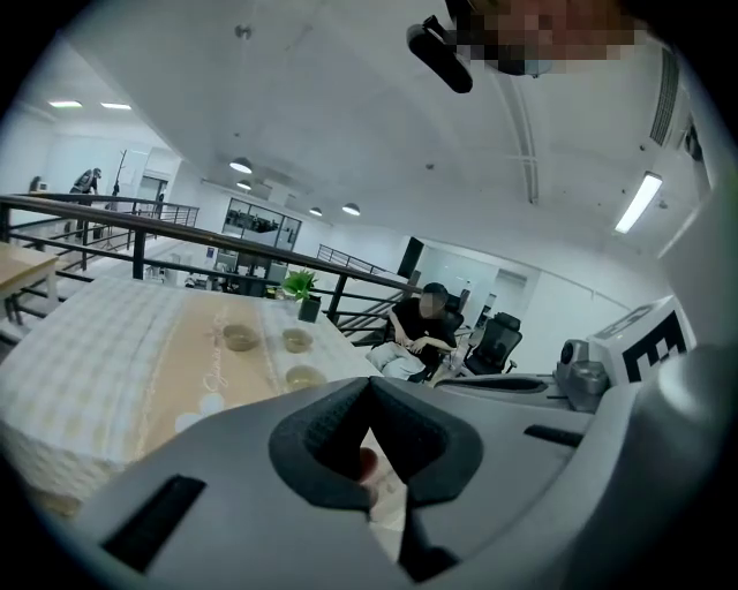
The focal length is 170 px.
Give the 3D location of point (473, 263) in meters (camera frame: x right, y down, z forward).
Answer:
(3.129, -0.903, 4.698)

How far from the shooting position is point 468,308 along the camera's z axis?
458.4 cm

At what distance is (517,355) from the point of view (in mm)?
2550

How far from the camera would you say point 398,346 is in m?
1.393

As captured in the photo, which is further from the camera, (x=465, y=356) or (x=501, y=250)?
(x=501, y=250)

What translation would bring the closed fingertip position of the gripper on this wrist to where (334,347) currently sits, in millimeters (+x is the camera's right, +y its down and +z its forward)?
(-148, 177, 613)

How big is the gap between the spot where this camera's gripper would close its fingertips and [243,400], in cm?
42.1

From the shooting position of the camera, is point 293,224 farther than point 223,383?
Yes

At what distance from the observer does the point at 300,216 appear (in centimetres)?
641.0

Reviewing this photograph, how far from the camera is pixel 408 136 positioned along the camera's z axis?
2470 mm

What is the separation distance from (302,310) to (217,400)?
0.559 meters

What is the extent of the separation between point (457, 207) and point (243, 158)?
4893mm

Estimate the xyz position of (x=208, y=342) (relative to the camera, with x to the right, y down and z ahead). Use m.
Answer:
(-0.490, 0.151, 0.417)

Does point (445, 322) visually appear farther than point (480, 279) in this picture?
No

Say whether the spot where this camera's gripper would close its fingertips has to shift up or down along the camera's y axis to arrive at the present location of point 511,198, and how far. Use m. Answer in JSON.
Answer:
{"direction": "up", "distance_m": 2.026}

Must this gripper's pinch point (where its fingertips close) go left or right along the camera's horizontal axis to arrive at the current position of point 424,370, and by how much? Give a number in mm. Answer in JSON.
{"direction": "right", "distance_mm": 461}

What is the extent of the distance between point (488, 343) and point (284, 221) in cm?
730.9

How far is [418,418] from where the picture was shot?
0.208ft

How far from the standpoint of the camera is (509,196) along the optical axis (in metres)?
2.737

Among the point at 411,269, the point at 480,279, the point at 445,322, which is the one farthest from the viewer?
the point at 411,269

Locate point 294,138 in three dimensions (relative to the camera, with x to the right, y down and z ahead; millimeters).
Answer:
(-1681, -3576, 3073)

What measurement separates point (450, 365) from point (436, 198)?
374.8 centimetres

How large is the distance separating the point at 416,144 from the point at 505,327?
3.421 m

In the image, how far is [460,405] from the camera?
6.1cm

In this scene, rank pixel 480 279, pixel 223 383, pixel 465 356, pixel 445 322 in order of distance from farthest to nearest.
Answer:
1. pixel 480 279
2. pixel 465 356
3. pixel 445 322
4. pixel 223 383

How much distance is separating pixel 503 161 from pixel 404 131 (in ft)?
5.801

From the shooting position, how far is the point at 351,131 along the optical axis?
8.915 feet
